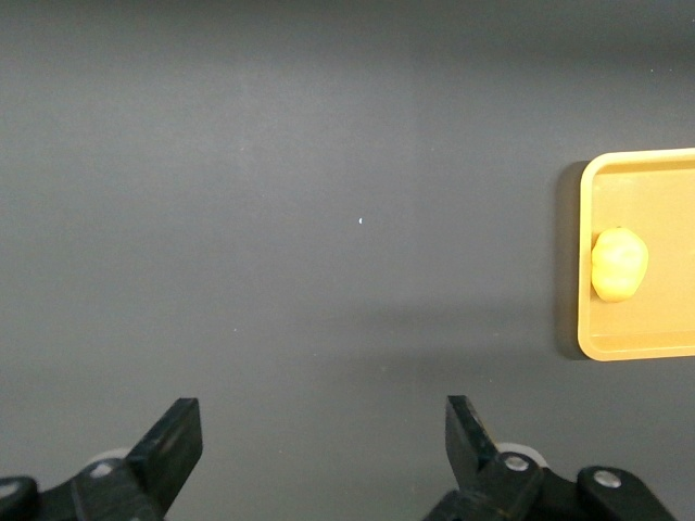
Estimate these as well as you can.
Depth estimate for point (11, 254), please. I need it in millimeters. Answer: 538 millimeters
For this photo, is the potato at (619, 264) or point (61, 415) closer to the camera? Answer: The potato at (619, 264)
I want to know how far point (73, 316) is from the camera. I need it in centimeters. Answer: 55.0 centimeters
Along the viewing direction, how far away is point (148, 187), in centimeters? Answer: 52.9 centimeters
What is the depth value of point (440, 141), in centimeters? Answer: 52.7 centimeters
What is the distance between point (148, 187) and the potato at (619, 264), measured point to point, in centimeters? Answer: 58.0 centimeters
